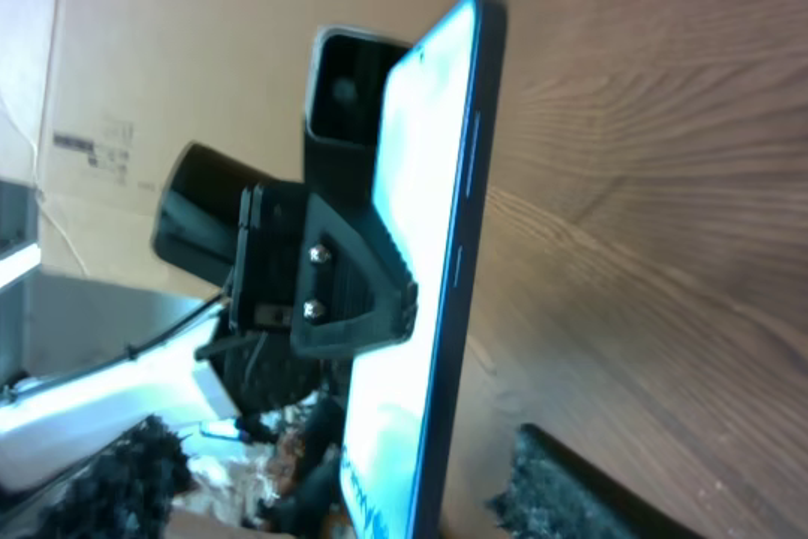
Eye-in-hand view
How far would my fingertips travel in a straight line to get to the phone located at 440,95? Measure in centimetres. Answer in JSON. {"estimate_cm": 8.2}
